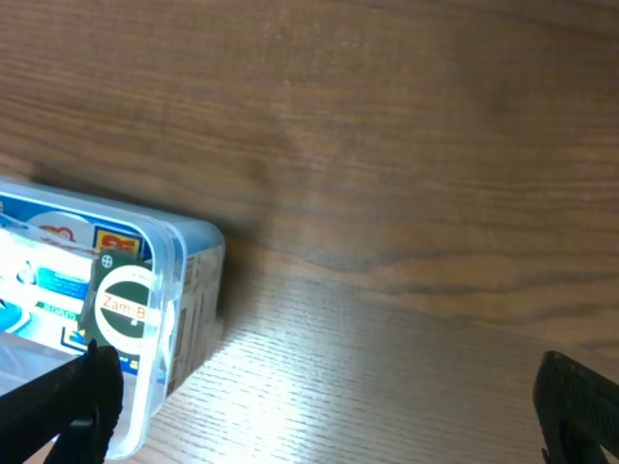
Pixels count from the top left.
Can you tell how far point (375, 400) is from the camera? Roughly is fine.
12 inches, roughly.
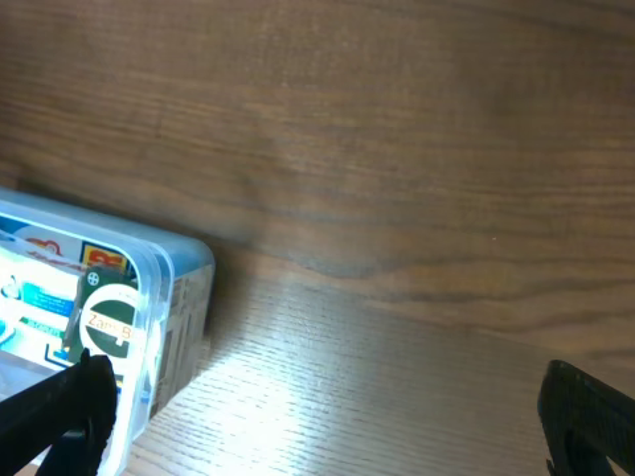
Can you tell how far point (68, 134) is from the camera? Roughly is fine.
13 inches, roughly.
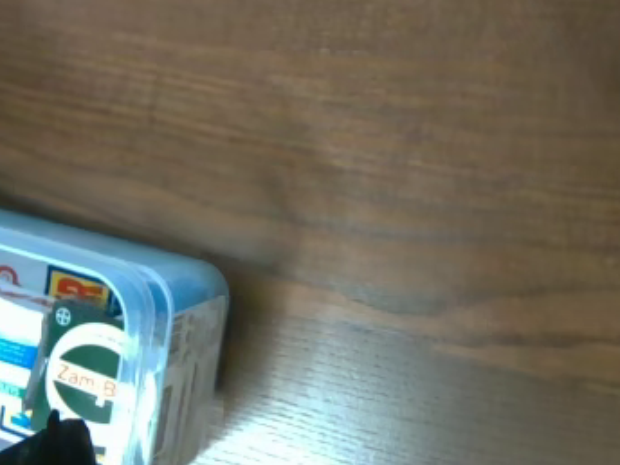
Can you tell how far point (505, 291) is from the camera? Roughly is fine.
11 inches, roughly.
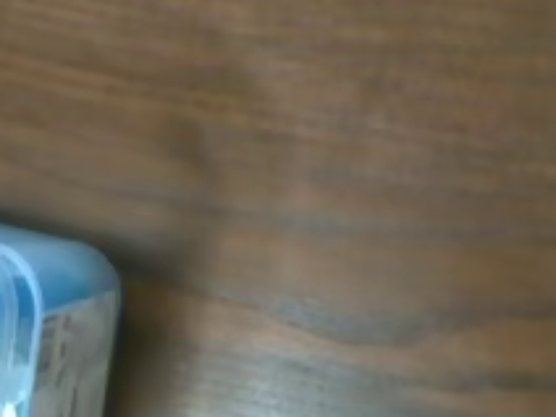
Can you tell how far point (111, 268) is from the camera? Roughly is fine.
12 inches, roughly.
